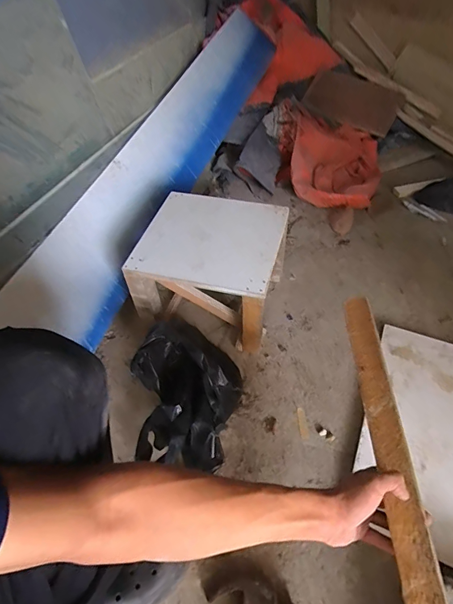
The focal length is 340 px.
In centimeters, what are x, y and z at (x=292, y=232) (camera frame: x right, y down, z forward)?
(20.3, -21.3, 104.9)

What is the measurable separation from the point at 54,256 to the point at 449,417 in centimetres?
88.5

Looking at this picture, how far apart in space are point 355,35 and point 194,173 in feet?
3.531

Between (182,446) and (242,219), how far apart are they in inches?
18.28

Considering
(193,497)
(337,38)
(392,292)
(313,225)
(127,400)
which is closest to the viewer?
(193,497)

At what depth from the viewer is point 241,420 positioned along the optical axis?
2.275 feet

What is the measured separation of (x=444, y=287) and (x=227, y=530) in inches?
32.85

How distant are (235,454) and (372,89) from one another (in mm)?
1398

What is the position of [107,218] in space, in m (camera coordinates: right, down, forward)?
(-0.308, -0.216, 0.888)

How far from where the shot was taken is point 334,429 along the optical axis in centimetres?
67.4

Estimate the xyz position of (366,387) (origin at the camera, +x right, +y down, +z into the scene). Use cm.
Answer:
(20.2, 12.4, 49.5)

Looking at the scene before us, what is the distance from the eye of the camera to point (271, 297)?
2.914ft

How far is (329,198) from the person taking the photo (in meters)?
1.085

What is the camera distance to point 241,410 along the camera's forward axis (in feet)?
2.321

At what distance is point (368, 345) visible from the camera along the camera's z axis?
52.0 cm

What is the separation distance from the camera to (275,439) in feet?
2.184

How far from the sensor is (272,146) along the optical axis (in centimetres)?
127.6

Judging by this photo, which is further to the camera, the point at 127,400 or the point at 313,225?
the point at 313,225

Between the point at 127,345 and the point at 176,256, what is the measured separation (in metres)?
0.263

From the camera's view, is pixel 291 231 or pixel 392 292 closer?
pixel 392 292

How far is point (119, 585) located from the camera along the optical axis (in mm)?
463

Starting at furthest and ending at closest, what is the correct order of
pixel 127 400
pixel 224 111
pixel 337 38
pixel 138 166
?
pixel 337 38 → pixel 224 111 → pixel 138 166 → pixel 127 400

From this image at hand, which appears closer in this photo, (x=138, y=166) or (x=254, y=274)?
(x=254, y=274)
